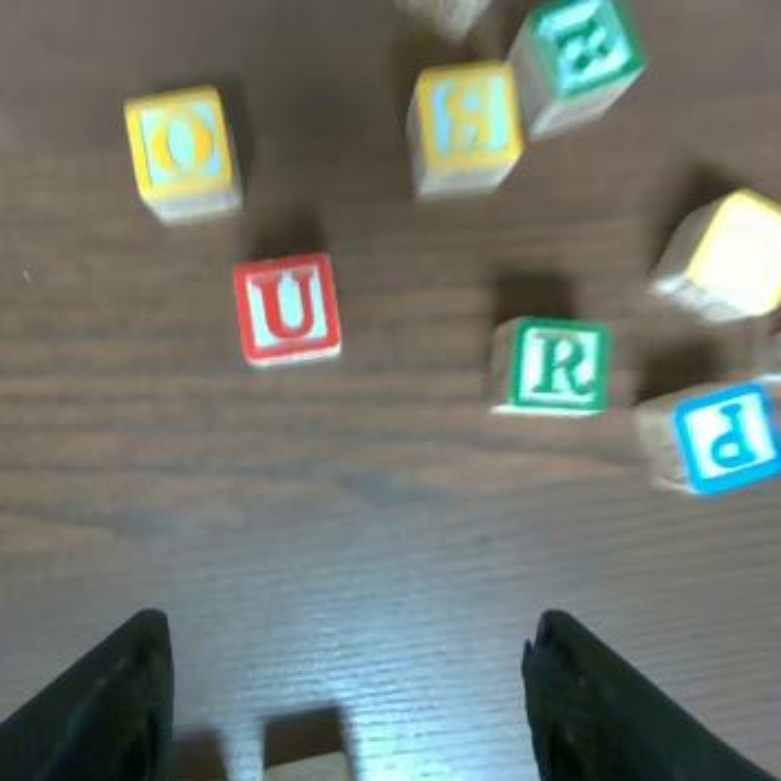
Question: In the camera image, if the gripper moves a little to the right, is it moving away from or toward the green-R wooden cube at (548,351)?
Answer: Toward.

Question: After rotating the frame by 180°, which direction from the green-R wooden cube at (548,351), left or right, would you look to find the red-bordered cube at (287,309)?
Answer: Right.

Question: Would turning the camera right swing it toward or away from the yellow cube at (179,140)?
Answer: Away from.

